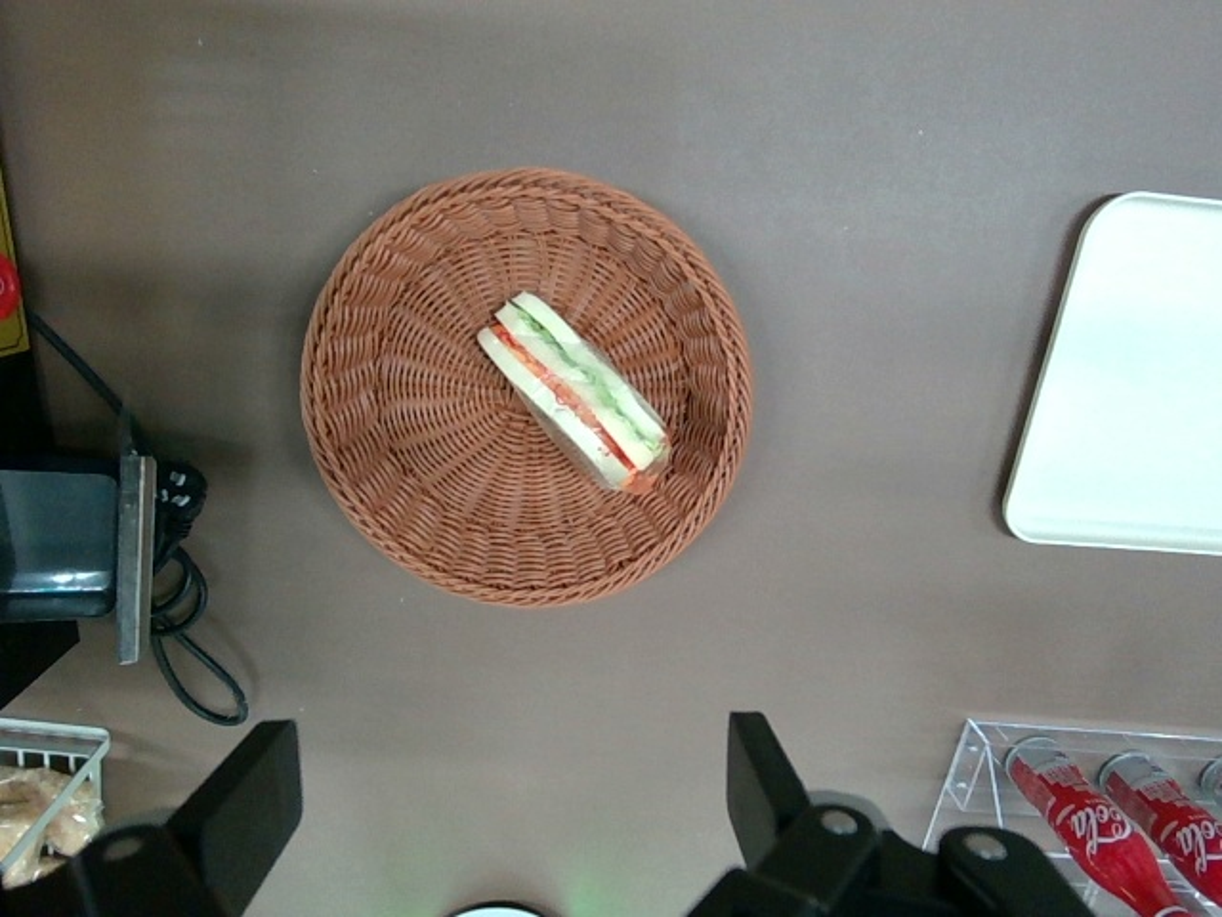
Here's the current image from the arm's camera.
**Question:** Give me the signed offset of the sandwich from the camera along each of the axes x right, y forward, z up, in centimetres.
**Answer:** (-0.5, 43.2, 2.3)

